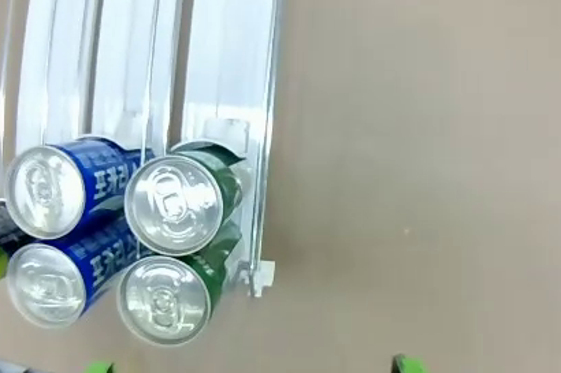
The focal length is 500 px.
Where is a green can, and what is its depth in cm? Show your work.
Location: (168, 294)
Endpoints: (173, 257), (203, 328)
Size in pixels = sqrt((203 - 173)^2 + (328 - 257)^2) = 77 px
Real size: about 4.1 cm
Distance = focal length * real size / size in pixels = 500 * 4.1 / 77 = 26.6 cm
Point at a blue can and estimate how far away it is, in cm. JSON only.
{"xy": [59, 278], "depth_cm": 25.9}
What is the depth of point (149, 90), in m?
0.370
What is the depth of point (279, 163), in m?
0.378
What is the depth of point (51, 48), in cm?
37.1
